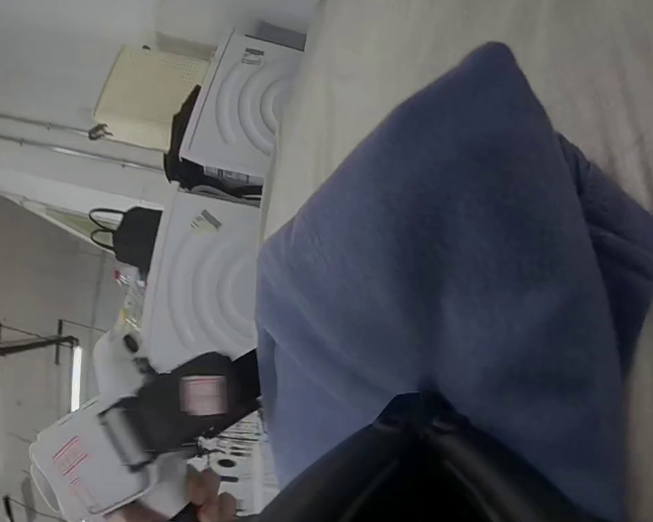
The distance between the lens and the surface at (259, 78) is 1.32 m.
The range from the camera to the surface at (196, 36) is 1.56 m.
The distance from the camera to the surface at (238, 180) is 1.30 m.
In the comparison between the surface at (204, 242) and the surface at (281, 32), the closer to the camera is the surface at (204, 242).
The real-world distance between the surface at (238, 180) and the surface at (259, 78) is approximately 0.39 m.
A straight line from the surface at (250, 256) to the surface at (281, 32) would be 0.98 m long.
